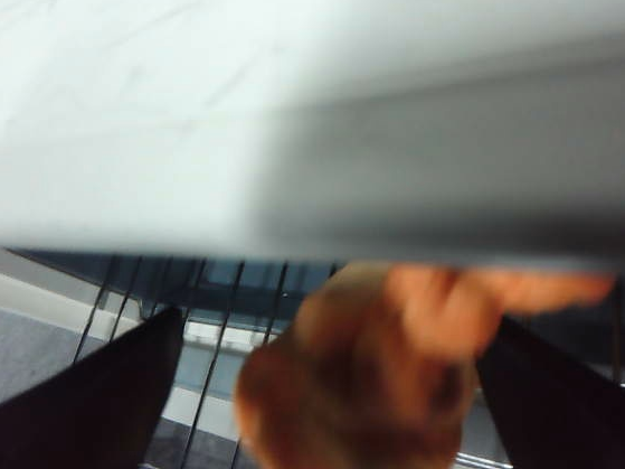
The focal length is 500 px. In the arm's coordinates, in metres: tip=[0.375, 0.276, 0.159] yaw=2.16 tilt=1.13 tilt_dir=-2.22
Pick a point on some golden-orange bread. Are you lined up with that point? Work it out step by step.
Golden-orange bread: at (361, 378)
Going straight down, the gripper lands at: (329, 320)
Offset right in the image ≈ 0.013 m
Offset up in the image ≈ -0.018 m
Image right, in the arm's axes = (cos(yaw), sin(yaw)) = (cos(2.16), sin(2.16)) = (-0.556, 0.831)
Image up, in the arm's axes = (-sin(yaw), cos(yaw)) = (-0.831, -0.556)
Move = offset right × image right + offset up × image up = 0.013 × (-0.556, 0.831) + (-0.018) × (-0.831, -0.556) = (0.008, 0.021) m
New position = tip + move = (0.375, 0.276) + (0.008, 0.021) = (0.383, 0.297) m
Distance to move = √(0.008² + 0.021²) = 0.022 m
Lined up (within 0.02 m)? 0.022 ≥ 0.02, so no
